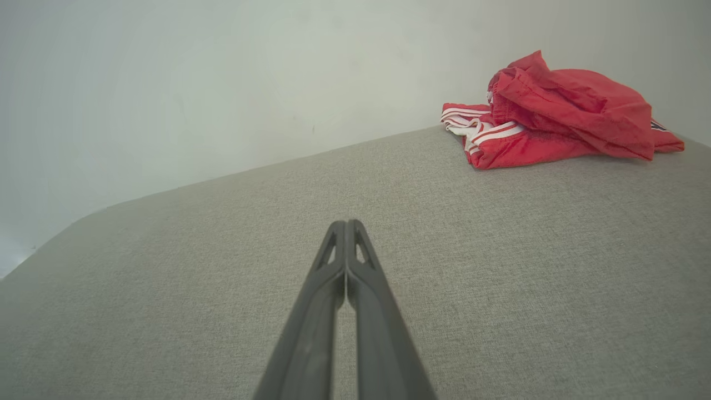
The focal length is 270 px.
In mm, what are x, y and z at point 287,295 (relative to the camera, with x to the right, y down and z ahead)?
(-58, 63, 228)

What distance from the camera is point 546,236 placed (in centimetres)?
21.5

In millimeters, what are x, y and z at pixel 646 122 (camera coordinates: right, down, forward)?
(278, -94, 246)

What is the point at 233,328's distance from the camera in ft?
0.719

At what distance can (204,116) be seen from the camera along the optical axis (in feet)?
1.995

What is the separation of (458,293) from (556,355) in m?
0.066

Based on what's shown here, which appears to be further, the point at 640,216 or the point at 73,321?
the point at 73,321

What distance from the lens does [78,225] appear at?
505 mm

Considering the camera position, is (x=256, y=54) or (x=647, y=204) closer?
(x=647, y=204)

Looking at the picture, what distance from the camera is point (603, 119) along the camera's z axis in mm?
242

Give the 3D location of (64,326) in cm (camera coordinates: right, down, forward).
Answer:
(-30.8, 11.2, 26.9)

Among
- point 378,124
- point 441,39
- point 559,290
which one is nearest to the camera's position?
point 559,290

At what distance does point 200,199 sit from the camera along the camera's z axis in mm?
422

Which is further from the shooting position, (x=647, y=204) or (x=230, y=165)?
(x=230, y=165)

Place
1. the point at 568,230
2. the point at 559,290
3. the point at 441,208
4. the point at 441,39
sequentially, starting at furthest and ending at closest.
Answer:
1. the point at 441,39
2. the point at 441,208
3. the point at 568,230
4. the point at 559,290

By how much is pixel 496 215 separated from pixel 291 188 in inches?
10.02

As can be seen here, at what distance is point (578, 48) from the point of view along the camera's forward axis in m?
0.515

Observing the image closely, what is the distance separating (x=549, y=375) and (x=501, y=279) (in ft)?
0.216

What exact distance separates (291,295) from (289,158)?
494mm

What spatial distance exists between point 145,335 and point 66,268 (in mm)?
256

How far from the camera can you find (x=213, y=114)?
605 millimetres

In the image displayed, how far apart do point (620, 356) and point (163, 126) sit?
2.696ft

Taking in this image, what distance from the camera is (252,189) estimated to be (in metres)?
0.406
